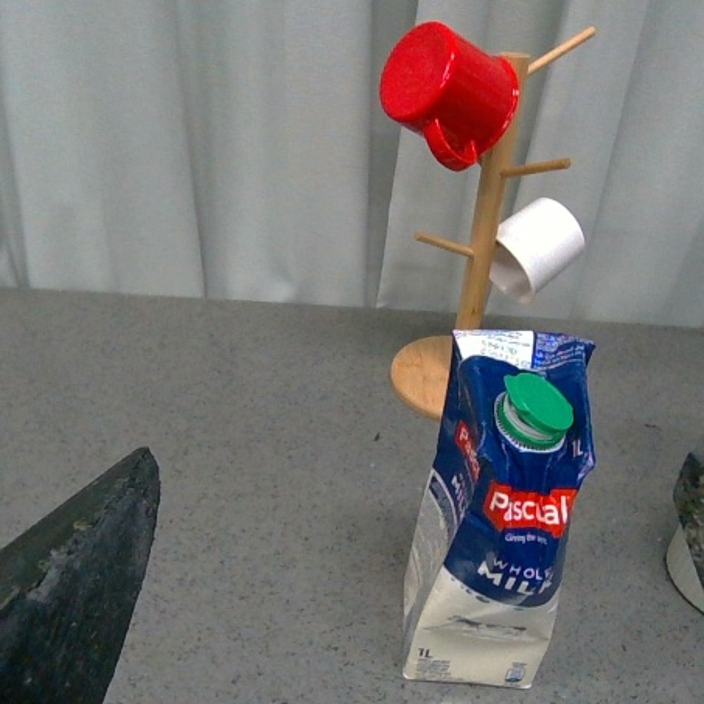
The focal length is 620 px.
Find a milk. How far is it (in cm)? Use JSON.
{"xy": [505, 521], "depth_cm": 25.4}
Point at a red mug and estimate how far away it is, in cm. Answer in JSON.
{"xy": [445, 87], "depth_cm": 38.6}
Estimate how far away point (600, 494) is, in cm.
48.7
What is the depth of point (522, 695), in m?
0.35
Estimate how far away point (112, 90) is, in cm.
58.9
